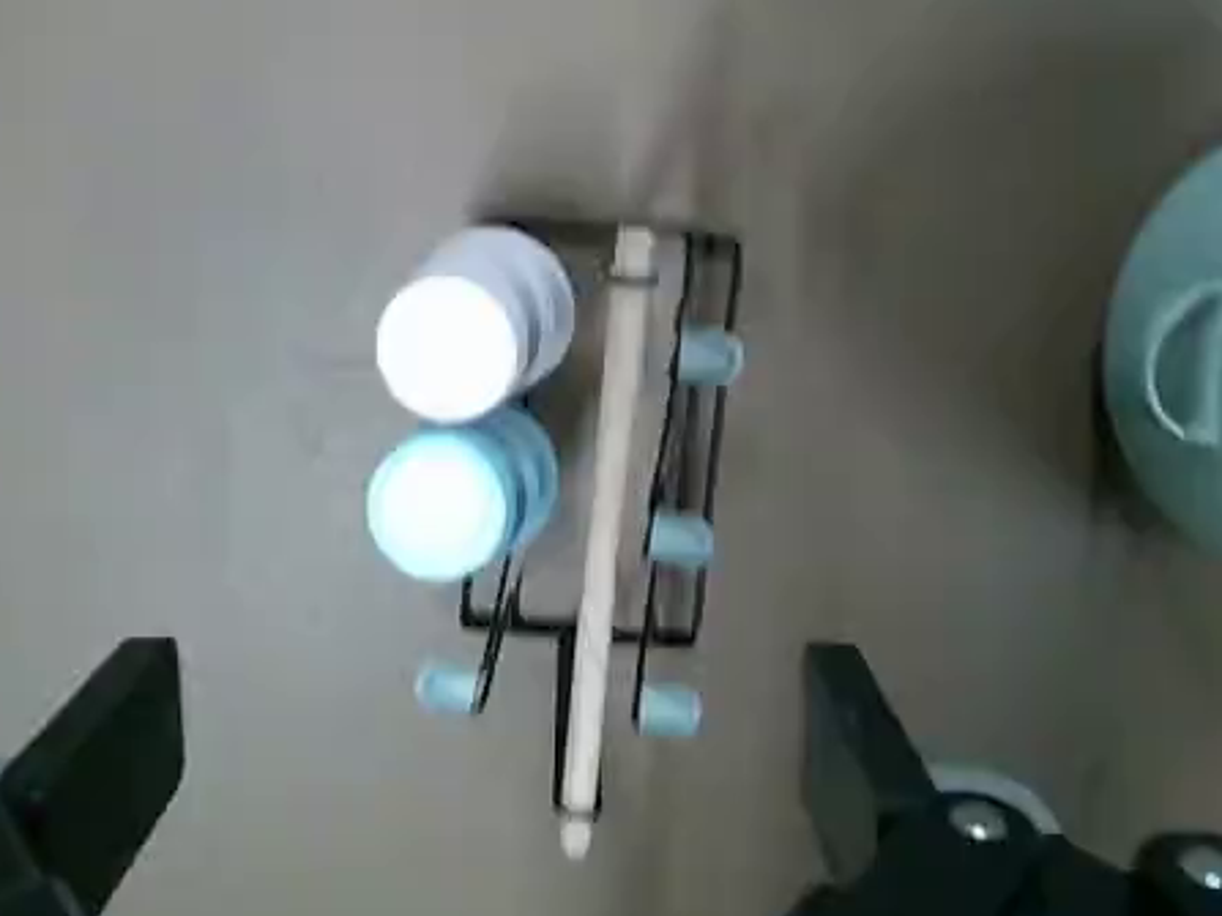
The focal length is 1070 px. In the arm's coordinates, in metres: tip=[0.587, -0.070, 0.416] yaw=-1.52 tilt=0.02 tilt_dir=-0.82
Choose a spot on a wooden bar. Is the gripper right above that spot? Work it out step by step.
Wooden bar: at (616, 490)
Going straight down, the gripper lands at: (536, 360)
Offset right in the picture: about 0.031 m
Offset up in the picture: about -0.046 m
Picture right, in the arm's axes = (cos(yaw), sin(yaw)) = (cos(-1.52), sin(-1.52)) = (0.051, -0.999)
Picture up, in the arm's axes = (-sin(yaw), cos(yaw)) = (0.999, 0.051)
Move = offset right * picture right + offset up * picture up = 0.031 * (0.051, -0.999) + (-0.046) * (0.999, 0.051) = (-0.044, -0.033) m
Goal = tip + move = (0.587, -0.070) + (-0.044, -0.033) = (0.543, -0.103) m
Distance to move = sqrt((-0.044)^2 + (-0.033)^2) = 0.055 m
Lined up (within 0.02 m)? 0.055 >= 0.02, so no
